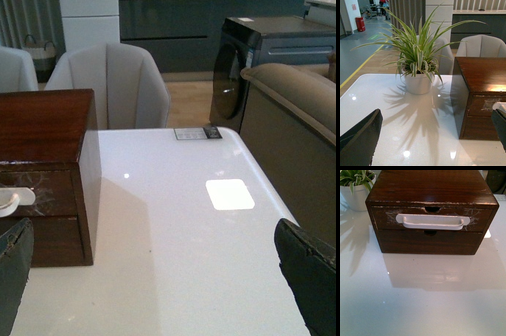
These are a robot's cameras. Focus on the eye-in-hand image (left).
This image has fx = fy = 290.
### What's the distance from my viewpoint to the drawer at [59, 192]? Measure in cm.
39.4 centimetres.

### What's the lateral misalignment of the drawer at [59, 192] relative to the jaws? Measure in cm.
10.1 centimetres left.

